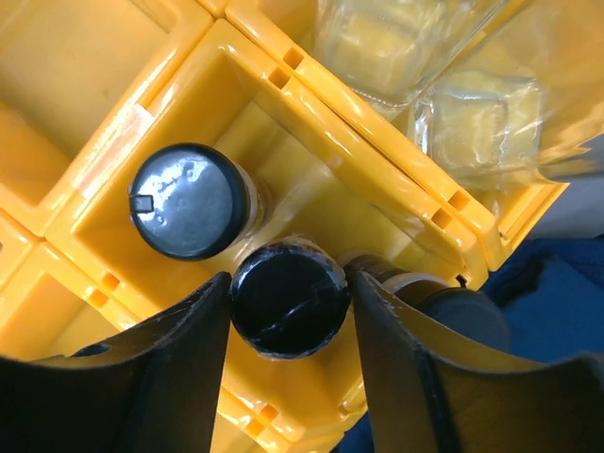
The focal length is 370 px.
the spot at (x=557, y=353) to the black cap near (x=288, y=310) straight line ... 17.1 cm
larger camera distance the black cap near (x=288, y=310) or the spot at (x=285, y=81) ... the spot at (x=285, y=81)
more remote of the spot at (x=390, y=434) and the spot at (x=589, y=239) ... the spot at (x=589, y=239)
